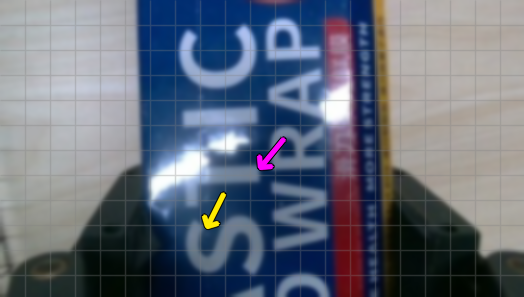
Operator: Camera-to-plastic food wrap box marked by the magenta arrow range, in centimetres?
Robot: about 8.0cm
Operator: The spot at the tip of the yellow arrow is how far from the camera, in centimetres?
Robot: about 7.9cm
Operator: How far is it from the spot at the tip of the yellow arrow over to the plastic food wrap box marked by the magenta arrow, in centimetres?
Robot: about 1.5cm
